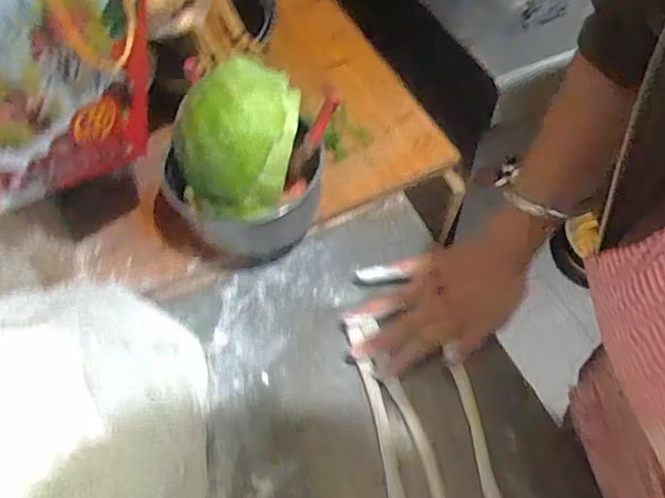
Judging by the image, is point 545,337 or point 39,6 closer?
point 39,6

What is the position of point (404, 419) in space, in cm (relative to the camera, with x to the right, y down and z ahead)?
(6.7, 15.9, 49.3)

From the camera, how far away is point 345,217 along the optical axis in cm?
61.5

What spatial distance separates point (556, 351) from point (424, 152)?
783 mm

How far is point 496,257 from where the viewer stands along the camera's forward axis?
0.50 metres

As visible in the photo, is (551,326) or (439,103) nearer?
(439,103)

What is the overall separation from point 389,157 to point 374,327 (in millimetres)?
226

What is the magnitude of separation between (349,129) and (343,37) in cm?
16.9

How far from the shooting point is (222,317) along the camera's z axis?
56.1cm

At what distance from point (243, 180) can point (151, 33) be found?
169mm

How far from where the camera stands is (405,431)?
0.49 meters

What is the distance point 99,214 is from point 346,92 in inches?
13.44

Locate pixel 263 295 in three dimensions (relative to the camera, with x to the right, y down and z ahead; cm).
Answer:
(-7.4, 5.0, 56.9)

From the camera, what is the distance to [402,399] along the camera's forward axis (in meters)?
0.50

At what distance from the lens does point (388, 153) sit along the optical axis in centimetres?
64.8

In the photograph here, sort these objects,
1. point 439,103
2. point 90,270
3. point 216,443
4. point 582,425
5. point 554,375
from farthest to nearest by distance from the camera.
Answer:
point 554,375 → point 439,103 → point 90,270 → point 216,443 → point 582,425

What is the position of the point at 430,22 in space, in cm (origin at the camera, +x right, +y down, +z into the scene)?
(14.3, -33.1, 77.3)

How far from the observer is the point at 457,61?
748 millimetres

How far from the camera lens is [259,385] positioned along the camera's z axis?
1.705ft

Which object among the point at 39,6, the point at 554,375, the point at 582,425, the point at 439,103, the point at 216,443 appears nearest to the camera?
the point at 39,6

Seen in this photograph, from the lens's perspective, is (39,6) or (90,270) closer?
(39,6)

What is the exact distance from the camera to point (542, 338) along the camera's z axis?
1.22m
